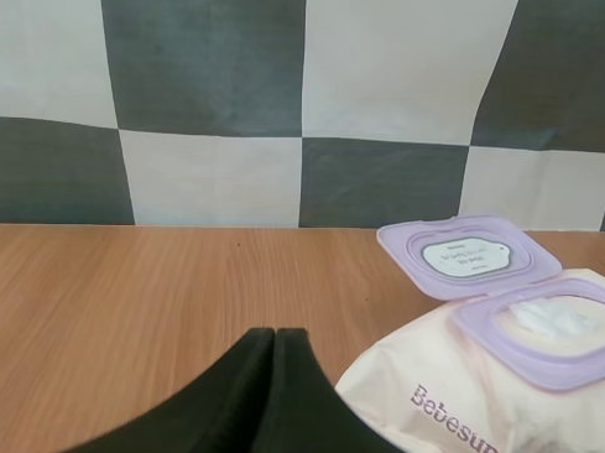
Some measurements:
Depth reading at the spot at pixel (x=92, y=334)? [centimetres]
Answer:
32.7 cm
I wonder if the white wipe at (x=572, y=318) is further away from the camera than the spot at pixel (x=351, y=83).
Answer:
no
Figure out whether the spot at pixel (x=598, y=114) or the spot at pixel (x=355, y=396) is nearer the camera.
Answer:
the spot at pixel (x=355, y=396)
